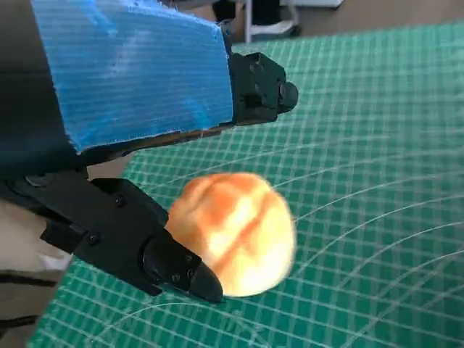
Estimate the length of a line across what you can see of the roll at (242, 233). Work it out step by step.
Actual size ≈ 7.7 cm
Endpoints: (193, 179), (283, 278)
Apparent size = √((283 - 193)² + (278 - 179)²) = 134 px
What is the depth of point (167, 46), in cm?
6.4
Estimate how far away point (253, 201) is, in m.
0.155
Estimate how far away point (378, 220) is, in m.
0.170
